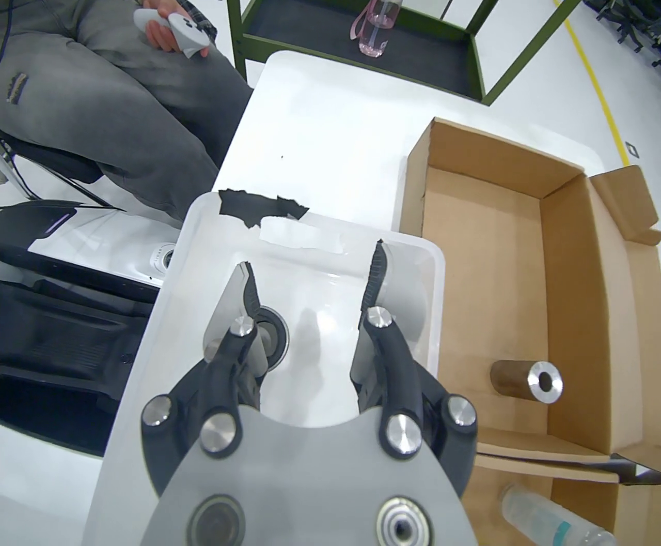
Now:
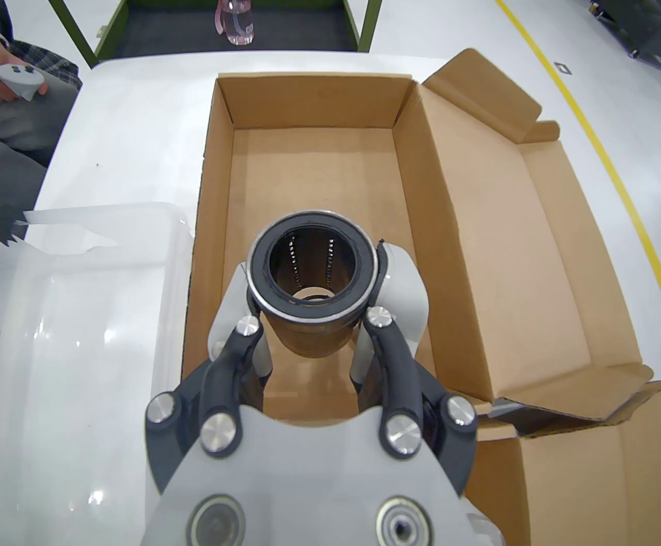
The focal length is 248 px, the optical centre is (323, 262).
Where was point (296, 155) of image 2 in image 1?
[461, 202]
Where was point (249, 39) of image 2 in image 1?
[378, 53]
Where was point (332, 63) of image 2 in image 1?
[493, 120]
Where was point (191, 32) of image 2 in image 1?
[325, 29]
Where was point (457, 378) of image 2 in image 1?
[575, 433]
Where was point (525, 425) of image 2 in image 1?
[624, 475]
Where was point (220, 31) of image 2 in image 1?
[352, 36]
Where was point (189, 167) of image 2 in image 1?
[366, 186]
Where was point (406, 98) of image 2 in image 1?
[569, 183]
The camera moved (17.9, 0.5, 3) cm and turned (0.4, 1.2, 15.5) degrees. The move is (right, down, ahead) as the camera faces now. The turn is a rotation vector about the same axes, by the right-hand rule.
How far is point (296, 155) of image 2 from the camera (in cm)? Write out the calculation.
Same point in image 1: (461, 202)
Lens distortion: small
Corrected for the turn = (461, 202) rotated by (-0.4, -1.2, -15.5) degrees = (434, 171)
Parallax in x = 434 - 296 = 138 px
Pixels from centre = 434 - 323 = 111 px
Depth = (focal length * move right - pixels from centre * move ahead) / parallax = (248 * 17.9 - 111 * 3) / 138 = (4439.2 - 333) / 138 = 4106.2 / 138 = 29.8 cm
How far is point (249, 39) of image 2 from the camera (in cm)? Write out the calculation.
Same point in image 1: (378, 53)
Lens distortion: too large to triangulate
Estimated depth: about 63.2 cm
